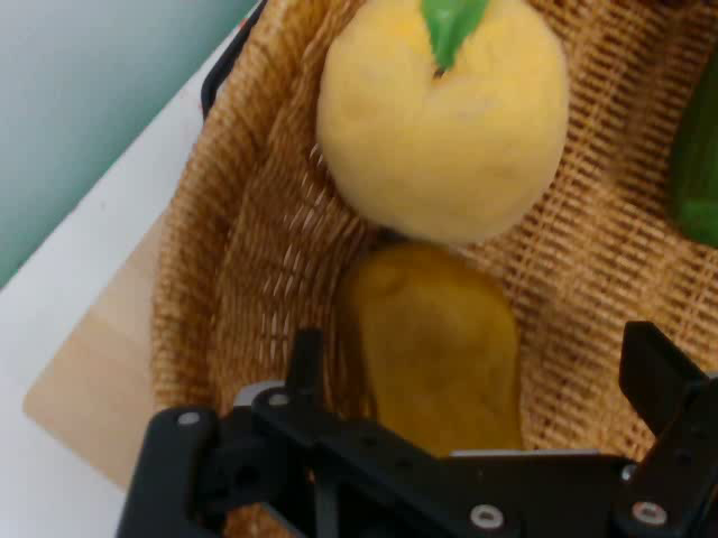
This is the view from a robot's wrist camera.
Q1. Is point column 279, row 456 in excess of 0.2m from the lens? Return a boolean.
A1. False

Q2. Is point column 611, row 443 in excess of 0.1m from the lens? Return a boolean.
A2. True

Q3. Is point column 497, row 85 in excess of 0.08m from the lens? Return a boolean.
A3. True

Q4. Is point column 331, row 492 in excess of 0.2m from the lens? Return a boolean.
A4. False

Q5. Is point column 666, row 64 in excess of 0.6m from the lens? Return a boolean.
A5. False

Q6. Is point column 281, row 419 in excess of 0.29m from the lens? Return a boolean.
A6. False

